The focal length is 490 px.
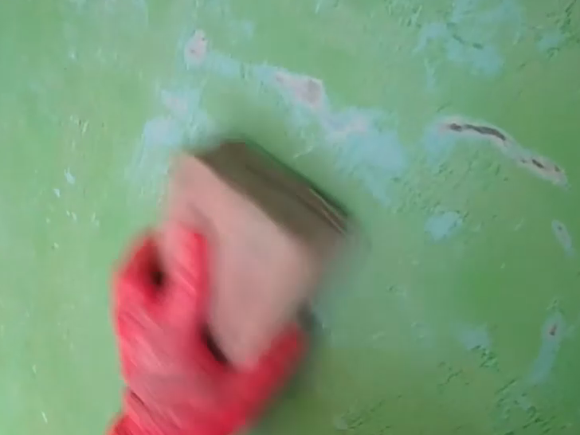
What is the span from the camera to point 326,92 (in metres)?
0.244

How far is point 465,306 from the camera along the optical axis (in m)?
0.227

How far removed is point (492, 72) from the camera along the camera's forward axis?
190 mm

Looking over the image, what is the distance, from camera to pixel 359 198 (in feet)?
0.822

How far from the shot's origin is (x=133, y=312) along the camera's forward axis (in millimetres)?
280

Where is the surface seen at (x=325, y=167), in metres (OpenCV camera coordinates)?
(0.019, -0.026, 0.257)

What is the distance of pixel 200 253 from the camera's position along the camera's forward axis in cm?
26.4

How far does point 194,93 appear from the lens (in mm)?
298

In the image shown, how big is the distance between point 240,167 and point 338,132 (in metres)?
0.054

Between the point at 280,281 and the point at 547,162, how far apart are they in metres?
0.141

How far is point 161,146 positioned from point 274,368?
168 millimetres

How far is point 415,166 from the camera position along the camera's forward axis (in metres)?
0.226

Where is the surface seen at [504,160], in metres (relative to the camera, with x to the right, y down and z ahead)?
(0.094, -0.026, 0.197)

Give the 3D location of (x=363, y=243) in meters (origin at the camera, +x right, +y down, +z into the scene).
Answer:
(0.039, 0.013, 0.256)

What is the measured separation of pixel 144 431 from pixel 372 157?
204 mm

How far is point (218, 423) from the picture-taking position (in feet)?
0.858
